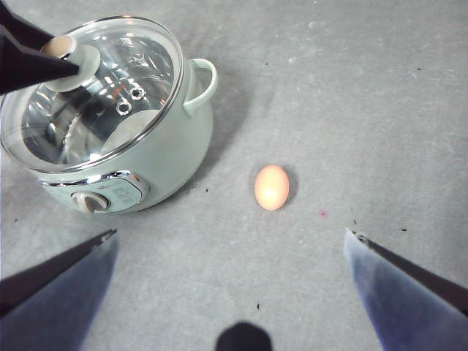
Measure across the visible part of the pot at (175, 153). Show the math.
Physical span ≈ 22.3 cm
Edges: (46, 190), (182, 51)
Span in pixels = √((182 - 46)² + (190 - 51)²) = 194 px
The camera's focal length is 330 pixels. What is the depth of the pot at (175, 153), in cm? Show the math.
Depth = focal length × physical span / span in pixels = 330 × 22.3 / 194 = 37.9 cm
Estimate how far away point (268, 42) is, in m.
0.563
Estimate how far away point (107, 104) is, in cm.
48.9
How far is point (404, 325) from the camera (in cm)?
9.8
